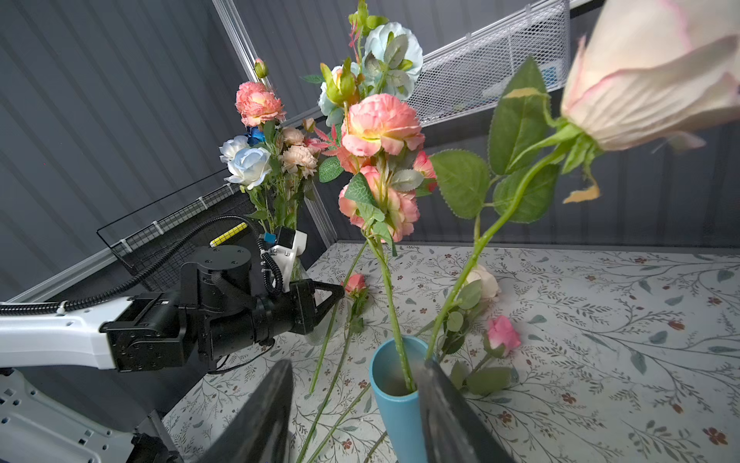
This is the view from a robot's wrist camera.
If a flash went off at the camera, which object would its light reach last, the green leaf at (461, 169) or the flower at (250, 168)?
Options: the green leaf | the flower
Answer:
the flower
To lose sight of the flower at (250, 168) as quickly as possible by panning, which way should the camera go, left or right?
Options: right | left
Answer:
right
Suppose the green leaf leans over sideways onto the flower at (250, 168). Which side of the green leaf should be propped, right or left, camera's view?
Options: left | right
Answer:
left
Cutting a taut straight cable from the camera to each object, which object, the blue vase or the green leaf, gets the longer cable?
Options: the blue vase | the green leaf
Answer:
the blue vase
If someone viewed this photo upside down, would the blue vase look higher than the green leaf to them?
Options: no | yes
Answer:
yes
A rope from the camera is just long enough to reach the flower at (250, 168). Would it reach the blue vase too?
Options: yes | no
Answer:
yes
